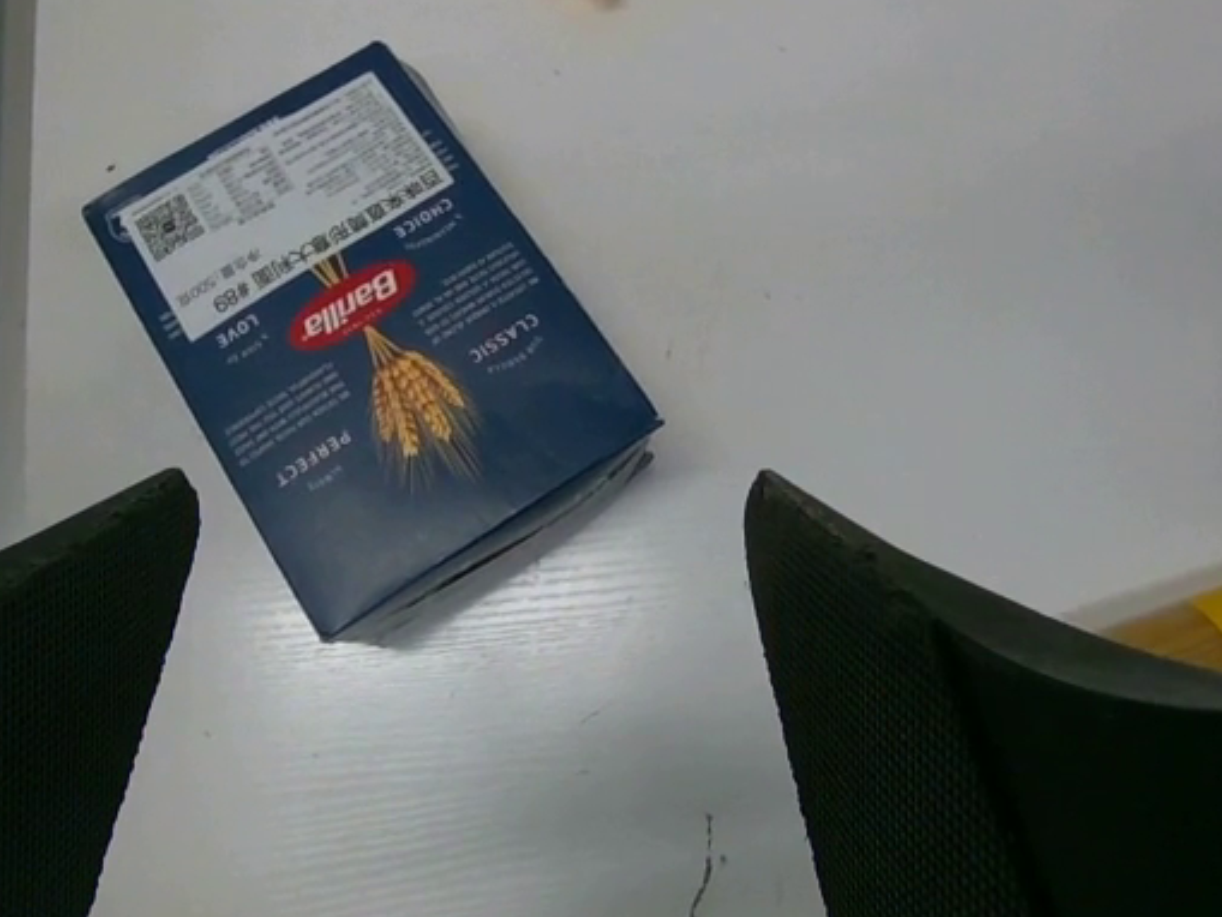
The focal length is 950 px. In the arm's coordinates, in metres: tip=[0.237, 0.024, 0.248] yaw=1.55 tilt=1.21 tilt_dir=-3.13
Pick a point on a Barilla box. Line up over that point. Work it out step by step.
Barilla box: at (409, 399)
Spot straight below the gripper: (540, 615)
Gap right in the image ≈ -0.040 m
Gap up in the image ≈ 0.066 m
Image right, in the arm's axes = (cos(yaw), sin(yaw)) = (cos(1.55), sin(1.55)) = (0.021, 1.000)
Image up, in the arm's axes = (-sin(yaw), cos(yaw)) = (-1.000, 0.021)
Move = gap right × image right + gap up × image up = -0.040 × (0.021, 1.000) + 0.066 × (-1.000, 0.021) = (-0.067, -0.039) m
Goal = tip + move = (0.237, 0.024) + (-0.067, -0.039) = (0.170, -0.015) m
Distance to move = √((-0.067)² + (-0.039)²) = 0.078 m
Lined up before the move (within 0.02 m)? 0.078 ≥ 0.02, so no
